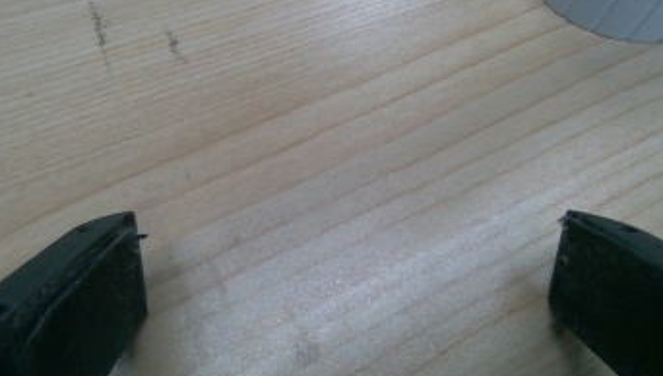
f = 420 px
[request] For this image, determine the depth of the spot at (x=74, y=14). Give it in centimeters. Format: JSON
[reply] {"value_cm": 13.7}
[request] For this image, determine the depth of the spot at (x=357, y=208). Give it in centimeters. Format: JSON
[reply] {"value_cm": 10.8}
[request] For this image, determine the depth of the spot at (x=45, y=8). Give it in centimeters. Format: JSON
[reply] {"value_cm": 13.8}
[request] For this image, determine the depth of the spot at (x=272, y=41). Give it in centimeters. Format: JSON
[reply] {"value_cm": 13.5}
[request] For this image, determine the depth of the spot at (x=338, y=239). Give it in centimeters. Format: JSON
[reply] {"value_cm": 10.4}
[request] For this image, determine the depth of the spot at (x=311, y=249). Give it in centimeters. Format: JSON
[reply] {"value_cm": 10.2}
